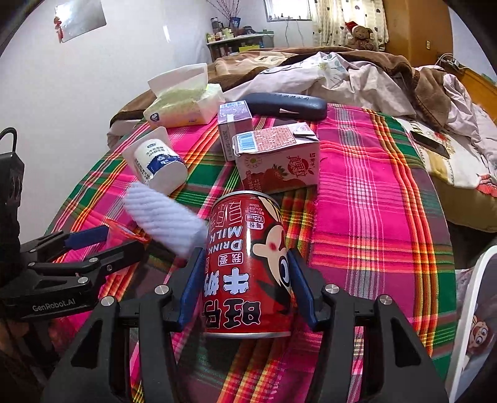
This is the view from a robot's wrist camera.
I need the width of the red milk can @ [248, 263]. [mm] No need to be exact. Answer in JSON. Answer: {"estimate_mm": 45}
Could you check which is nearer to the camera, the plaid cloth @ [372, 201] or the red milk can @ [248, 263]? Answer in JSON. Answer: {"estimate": "red milk can"}
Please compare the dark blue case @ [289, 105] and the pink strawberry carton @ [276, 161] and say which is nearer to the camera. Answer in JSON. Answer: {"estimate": "pink strawberry carton"}
